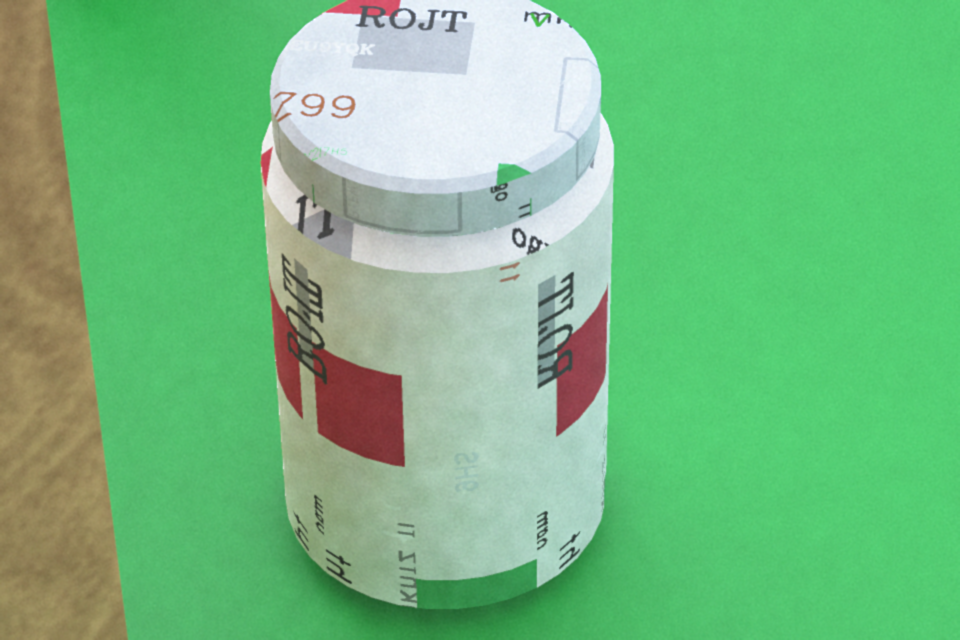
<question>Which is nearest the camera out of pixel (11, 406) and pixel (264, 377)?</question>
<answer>It looks like pixel (11, 406) is nearer.</answer>
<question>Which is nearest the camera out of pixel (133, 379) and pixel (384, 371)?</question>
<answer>It looks like pixel (384, 371) is nearer.</answer>
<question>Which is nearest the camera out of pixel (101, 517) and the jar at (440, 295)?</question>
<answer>It looks like pixel (101, 517) is nearer.</answer>
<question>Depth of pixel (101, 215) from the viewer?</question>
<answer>About 80.1 cm.</answer>
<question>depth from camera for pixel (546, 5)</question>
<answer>Close to 86.0 cm.</answer>
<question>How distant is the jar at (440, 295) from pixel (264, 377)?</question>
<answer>It comes to 13.3 cm.</answer>
